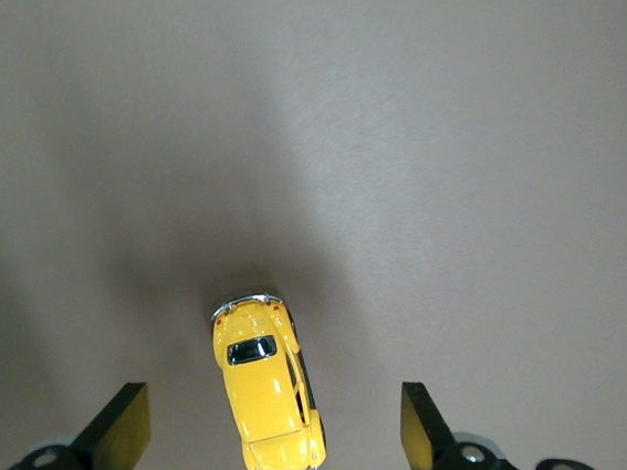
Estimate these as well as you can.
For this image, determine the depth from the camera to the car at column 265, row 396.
22.9 cm
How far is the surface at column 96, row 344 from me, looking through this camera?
25.0 cm
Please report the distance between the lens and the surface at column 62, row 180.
23.6 cm
